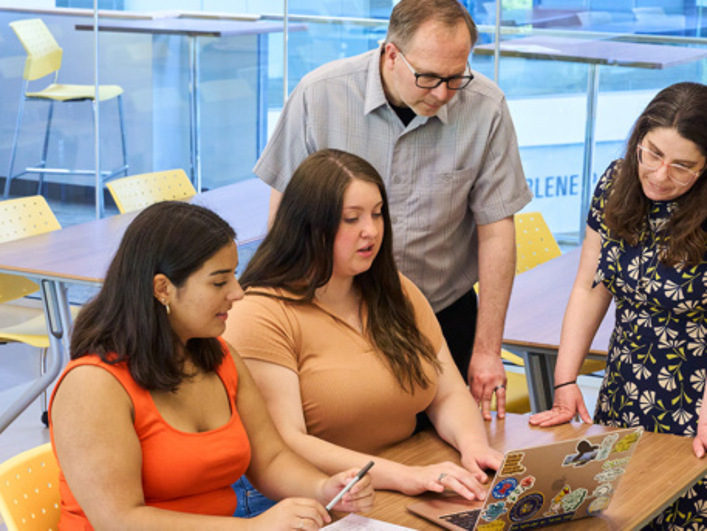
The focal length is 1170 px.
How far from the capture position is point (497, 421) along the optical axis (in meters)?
2.39

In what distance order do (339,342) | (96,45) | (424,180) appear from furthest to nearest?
1. (96,45)
2. (424,180)
3. (339,342)

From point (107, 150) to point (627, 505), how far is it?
15.5ft

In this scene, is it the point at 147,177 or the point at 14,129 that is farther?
the point at 14,129

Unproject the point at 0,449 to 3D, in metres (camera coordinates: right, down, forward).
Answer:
(-1.34, 0.70, 4.48)

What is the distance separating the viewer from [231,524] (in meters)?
1.87

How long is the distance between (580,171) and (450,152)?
2.81 m

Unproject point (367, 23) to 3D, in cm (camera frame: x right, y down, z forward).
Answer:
(7, -115, 559)

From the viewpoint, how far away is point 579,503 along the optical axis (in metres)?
1.91

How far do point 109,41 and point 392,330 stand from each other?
425 centimetres

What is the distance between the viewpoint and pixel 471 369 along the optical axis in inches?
105

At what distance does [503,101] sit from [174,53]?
3537 millimetres

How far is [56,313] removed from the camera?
4104 millimetres

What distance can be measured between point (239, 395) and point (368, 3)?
377cm

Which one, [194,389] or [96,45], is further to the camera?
[96,45]

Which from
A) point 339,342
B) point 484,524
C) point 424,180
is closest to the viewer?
point 484,524

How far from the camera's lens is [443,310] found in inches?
113

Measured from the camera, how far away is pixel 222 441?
200 centimetres

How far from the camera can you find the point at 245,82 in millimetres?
5912

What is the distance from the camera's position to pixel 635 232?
2.33 m

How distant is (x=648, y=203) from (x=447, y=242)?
594 mm

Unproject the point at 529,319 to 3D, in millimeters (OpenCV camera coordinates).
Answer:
(485, 149, 3205)

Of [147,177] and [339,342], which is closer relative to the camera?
[339,342]
